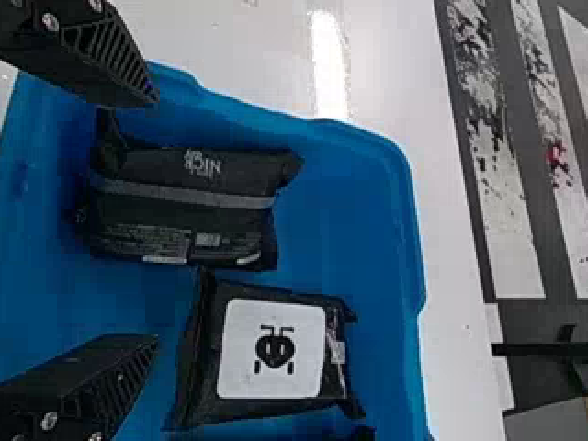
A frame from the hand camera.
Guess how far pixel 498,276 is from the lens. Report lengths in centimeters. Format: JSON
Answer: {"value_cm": 171.9}
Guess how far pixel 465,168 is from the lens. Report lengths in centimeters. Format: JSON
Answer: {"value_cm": 179.9}
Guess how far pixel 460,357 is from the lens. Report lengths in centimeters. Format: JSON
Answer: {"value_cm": 37.3}
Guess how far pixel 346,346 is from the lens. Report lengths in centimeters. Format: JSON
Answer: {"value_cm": 29.2}
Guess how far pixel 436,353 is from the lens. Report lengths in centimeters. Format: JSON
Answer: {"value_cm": 35.8}
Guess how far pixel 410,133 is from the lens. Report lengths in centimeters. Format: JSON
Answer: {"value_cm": 42.3}
